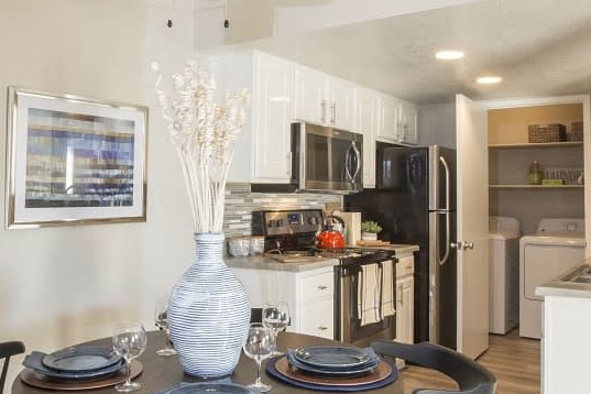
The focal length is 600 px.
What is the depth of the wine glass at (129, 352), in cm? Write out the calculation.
Endpoints: (129, 325), (133, 391)
Real span ~ 17.7 cm
Span in the image = sqrt((133 - 129)**2 + (391 - 325)**2) = 66 px
Depth = focal length * real span / span in the image = 600 * 17.7 / 66 = 160.9 cm
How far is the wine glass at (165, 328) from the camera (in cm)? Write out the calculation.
Endpoints: (158, 310), (167, 356)
Real span ~ 15.2 cm
Span in the image = sqrt((167 - 158)**2 + (356 - 310)**2) = 47 px
Depth = focal length * real span / span in the image = 600 * 15.2 / 47 = 194.0 cm
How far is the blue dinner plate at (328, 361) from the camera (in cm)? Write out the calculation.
Endpoints: (287, 361), (380, 361)
Real span ~ 25.7 cm
Span in the image = 380 - 287 = 93 px
Depth = focal length * real span / span in the image = 600 * 25.7 / 93 = 165.8 cm
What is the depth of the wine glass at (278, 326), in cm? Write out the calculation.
Endpoints: (276, 304), (276, 354)
Real span ~ 15.7 cm
Span in the image = 354 - 304 = 50 px
Depth = focal length * real span / span in the image = 600 * 15.7 / 50 = 188.4 cm
